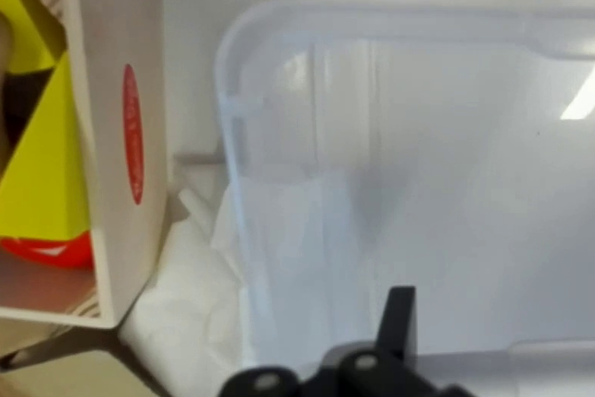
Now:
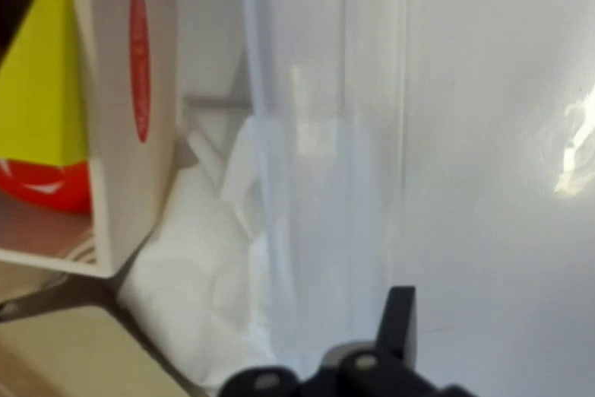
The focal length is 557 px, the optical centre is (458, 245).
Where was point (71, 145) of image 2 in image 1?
[75, 220]
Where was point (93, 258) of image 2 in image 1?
[97, 313]
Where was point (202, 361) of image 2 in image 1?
[200, 391]
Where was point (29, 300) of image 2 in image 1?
[38, 347]
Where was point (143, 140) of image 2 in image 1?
[138, 202]
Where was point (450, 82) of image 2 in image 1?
[419, 131]
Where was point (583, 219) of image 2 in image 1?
[548, 247]
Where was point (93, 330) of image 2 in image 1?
[98, 371]
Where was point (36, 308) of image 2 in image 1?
[46, 354]
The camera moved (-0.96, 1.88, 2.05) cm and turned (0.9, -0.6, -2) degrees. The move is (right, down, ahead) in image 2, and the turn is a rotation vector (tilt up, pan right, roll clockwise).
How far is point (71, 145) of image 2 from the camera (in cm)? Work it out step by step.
Same point in image 1: (75, 220)
Lens distortion: small
With the camera's turn undone = (75, 220) rotated by (-0.9, 0.6, 2) degrees = (85, 216)
Parallax in y = 216 - 145 = 71 px
Pixels from centre = 216 - 245 = -29 px
Depth = (focal length · move down - pixels from centre · move ahead) / parallax = (557 · 1.88 - (-29) · 2.05) / 71 = (1047.16 - (-59.45)) / 71 = 1106.61 / 71 = 15.6 cm
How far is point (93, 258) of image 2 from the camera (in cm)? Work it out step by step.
Same point in image 1: (97, 313)
Lens distortion: small
With the camera's turn undone = (97, 313) rotated by (-0.9, 0.6, 2) degrees = (102, 309)
Parallax in y = 309 - 258 = 51 px
Pixels from centre = 309 - 245 = 64 px
Depth = (focal length · move down - pixels from centre · move ahead) / parallax = (557 · 1.88 - 64 · 2.05) / 51 = (1047.16 - 131.2) / 51 = 915.96 / 51 = 18.0 cm
